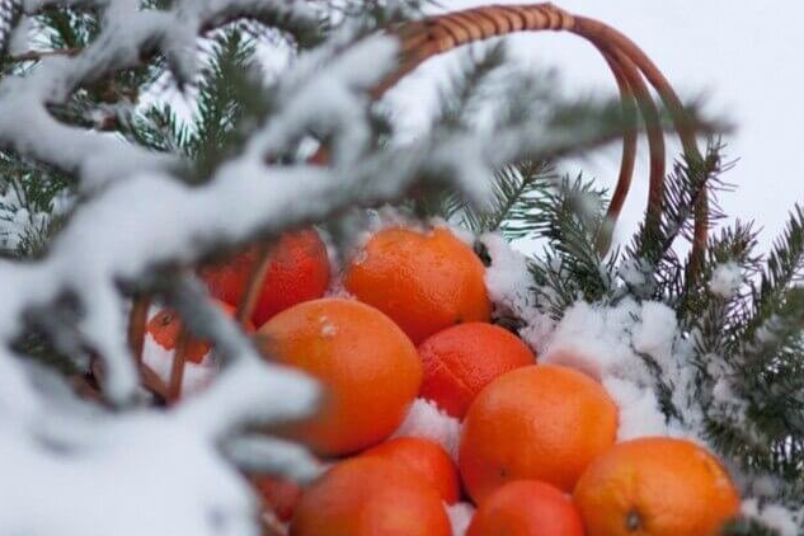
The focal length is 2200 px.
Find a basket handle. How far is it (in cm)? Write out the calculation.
Position in the image: (616, 61)
Endpoints: (427, 17), (700, 159)
Apparent size = sqrt((700 - 427)**2 + (159 - 17)**2) = 308 px
True size ~ 14.3 cm
Depth = focal length * true size / apparent size = 2200 * 14.3 / 308 = 102.1 cm
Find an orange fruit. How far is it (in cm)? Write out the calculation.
Position in the image: (346, 371)
Endpoints: (301, 304), (388, 436)
Apparent size = sqrt((388 - 301)**2 + (436 - 304)**2) = 158 px
True size ~ 7.1 cm
Depth = focal length * true size / apparent size = 2200 * 7.1 / 158 = 98.9 cm
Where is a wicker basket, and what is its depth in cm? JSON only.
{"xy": [418, 53], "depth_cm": 94.9}
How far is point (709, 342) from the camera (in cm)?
105.9
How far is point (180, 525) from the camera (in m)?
0.760
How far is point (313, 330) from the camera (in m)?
0.986
